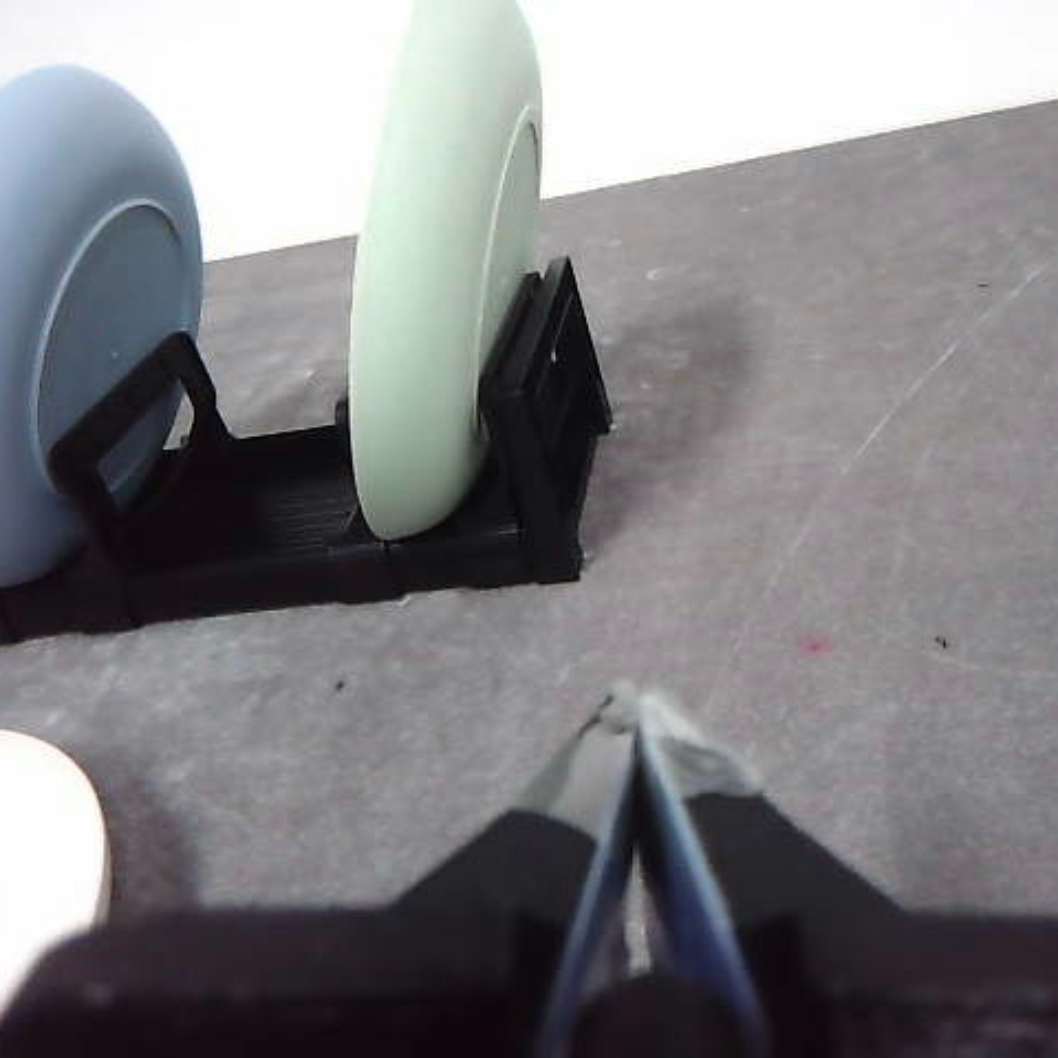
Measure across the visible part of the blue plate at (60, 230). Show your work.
Real size ≈ 17.6 cm
Edges: (59, 67), (59, 560)
Size in pixels = 560 − 67 = 493 px
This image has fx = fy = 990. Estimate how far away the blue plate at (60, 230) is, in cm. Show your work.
Depth = focal length × real size ÷ size in pixels = 990 × 17.6 ÷ 493 = 35.3 cm
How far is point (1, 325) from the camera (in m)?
0.309
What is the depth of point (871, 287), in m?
0.505
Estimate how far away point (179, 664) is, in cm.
36.6
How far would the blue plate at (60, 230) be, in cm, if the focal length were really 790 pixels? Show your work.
Depth = focal length × real size ÷ size in pixels = 790 × 17.6 ÷ 493 = 28.2 cm
